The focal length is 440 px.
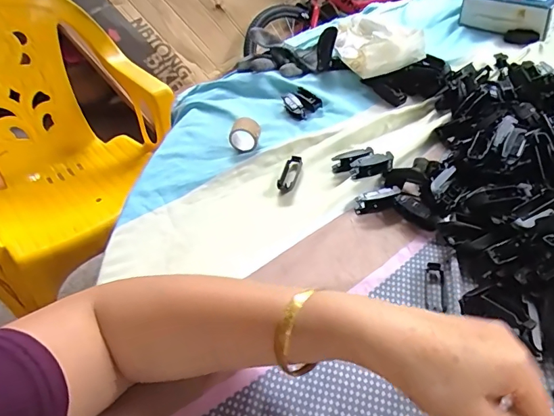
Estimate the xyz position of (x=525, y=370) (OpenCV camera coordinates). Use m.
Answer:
(0.135, 0.088, 0.227)

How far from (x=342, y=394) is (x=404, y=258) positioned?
0.450 feet

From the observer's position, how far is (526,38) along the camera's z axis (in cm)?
65.9

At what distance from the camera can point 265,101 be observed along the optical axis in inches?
24.81

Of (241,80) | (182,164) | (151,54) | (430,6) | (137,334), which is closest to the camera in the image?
(137,334)

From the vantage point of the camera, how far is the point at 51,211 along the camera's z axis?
128.5 cm

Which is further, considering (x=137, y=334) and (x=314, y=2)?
(x=314, y=2)

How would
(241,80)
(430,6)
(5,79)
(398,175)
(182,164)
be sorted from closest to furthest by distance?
(398,175)
(182,164)
(241,80)
(430,6)
(5,79)

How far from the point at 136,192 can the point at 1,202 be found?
0.968 meters

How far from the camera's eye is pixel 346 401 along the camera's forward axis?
1.042 ft

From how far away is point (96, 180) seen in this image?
133.5 cm

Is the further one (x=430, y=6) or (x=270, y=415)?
(x=430, y=6)

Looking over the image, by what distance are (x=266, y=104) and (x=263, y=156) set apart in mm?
136

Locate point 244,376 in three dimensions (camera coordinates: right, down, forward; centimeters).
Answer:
(-2.4, 12.7, 33.7)

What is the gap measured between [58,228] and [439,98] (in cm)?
108.7

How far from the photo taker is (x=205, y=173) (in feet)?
1.727

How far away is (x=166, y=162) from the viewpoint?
0.556m

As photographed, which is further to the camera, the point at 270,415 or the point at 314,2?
the point at 314,2

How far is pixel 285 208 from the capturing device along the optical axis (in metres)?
0.471

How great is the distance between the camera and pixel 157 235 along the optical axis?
463mm

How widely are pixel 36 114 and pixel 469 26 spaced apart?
122.5 cm

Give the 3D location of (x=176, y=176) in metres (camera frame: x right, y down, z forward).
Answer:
(-0.115, -0.037, 0.533)

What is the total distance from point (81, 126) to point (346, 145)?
114.2cm
